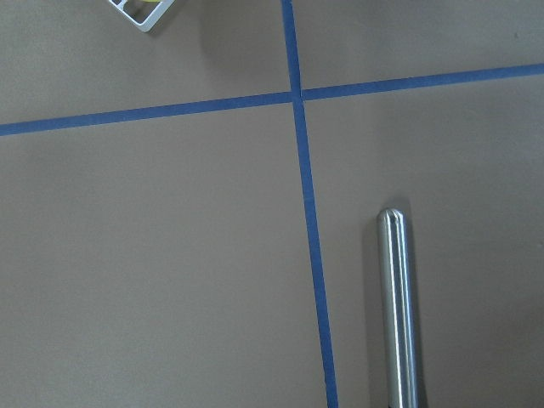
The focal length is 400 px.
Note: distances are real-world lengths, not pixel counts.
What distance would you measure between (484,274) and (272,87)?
0.844 ft

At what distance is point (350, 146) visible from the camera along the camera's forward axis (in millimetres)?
358

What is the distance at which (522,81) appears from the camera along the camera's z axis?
0.358m

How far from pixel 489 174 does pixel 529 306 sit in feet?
0.417

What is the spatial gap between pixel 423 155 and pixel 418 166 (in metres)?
0.010

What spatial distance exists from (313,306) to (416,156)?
0.541 ft

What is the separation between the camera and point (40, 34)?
1.160 ft

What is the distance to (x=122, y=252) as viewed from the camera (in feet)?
1.174

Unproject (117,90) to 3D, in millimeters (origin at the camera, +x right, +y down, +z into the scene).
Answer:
(-139, -104, 355)

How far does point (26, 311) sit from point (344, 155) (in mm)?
322

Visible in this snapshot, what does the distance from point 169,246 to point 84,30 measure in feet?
0.686

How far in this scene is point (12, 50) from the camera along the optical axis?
354 millimetres

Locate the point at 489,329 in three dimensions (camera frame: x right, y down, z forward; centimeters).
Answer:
(19.9, 11.3, 36.2)

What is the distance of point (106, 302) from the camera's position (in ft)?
1.176

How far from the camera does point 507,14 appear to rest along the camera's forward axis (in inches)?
14.06

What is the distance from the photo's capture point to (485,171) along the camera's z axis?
0.359m

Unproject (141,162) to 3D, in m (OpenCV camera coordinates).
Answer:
(-0.118, -0.039, 0.356)

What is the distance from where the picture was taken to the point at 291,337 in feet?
1.183
